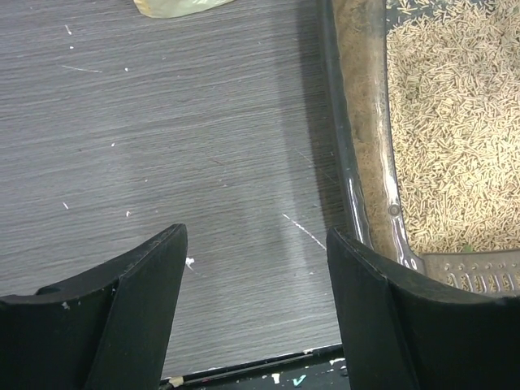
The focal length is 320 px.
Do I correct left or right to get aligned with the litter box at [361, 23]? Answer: right
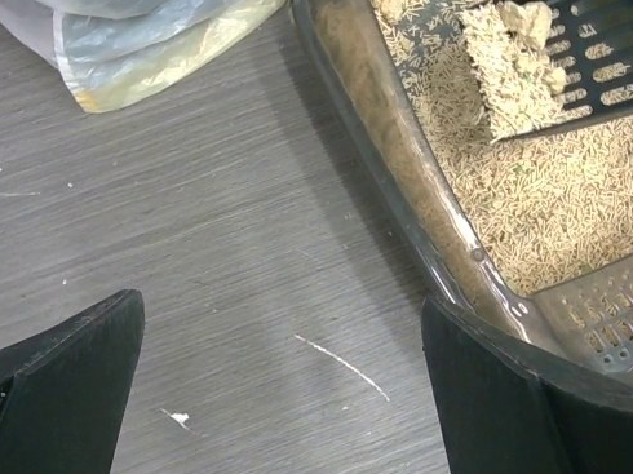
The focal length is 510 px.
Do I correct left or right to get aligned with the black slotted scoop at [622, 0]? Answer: right
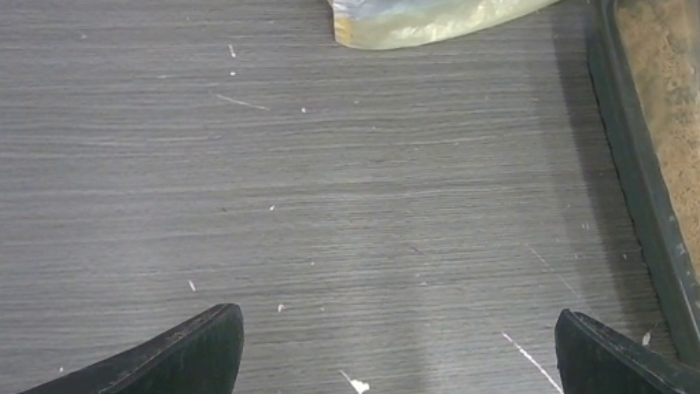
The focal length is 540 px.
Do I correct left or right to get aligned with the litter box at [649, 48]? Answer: right
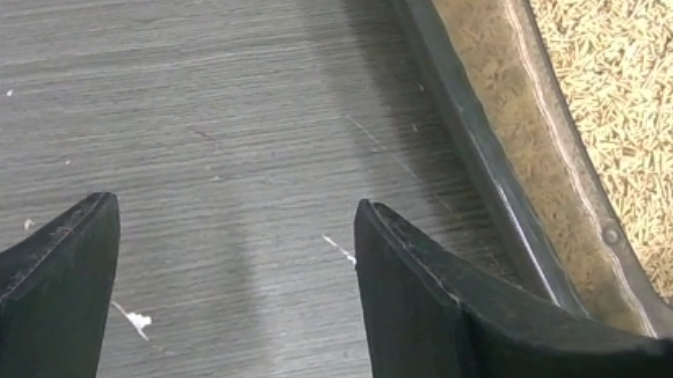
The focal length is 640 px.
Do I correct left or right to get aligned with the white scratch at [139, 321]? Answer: left
